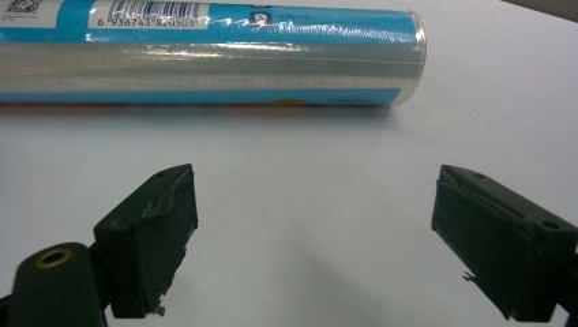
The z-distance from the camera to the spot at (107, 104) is 19.3 cm.
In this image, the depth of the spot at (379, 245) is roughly 14.9 cm.
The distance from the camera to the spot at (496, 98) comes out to 23.6 cm.
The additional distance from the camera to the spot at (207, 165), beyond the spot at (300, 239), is 2.3 cm.
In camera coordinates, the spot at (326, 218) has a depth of 15.6 cm.
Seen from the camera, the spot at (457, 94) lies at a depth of 23.4 cm.
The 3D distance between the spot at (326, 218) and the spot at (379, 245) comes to 3.0 cm.
